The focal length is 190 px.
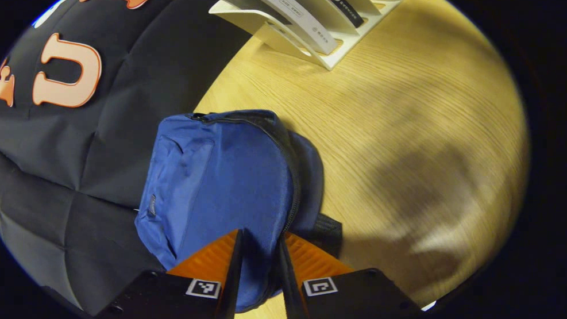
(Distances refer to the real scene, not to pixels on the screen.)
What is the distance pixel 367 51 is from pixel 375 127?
0.131 metres

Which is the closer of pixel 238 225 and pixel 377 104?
pixel 238 225

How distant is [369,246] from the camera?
14.6cm

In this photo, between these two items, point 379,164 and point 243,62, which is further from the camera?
point 243,62

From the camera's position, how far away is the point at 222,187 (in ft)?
0.599

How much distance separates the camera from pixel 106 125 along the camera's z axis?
1.376 feet

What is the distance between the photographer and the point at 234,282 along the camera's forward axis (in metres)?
0.075

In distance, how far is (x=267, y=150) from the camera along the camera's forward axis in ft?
0.520

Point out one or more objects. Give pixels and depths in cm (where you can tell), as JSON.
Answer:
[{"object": "white bookshelf rack", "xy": [362, 9]}, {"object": "blue schoolbag", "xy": [221, 181], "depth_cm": 18.6}, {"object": "wooden table", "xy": [402, 118], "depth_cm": 16.3}]

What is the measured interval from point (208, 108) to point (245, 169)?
0.424 metres

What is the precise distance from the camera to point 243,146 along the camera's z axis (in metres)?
0.179

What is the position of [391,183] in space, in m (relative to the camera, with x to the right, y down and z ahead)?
(0.106, 0.026, 0.156)

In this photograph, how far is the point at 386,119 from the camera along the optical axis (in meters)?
0.176

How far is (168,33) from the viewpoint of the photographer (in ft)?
1.069

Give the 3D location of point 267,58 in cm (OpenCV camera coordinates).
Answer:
(-2.7, -26.4, 36.7)

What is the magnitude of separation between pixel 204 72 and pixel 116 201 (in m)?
0.692

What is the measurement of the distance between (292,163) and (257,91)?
0.272 m

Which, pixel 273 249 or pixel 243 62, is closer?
pixel 273 249
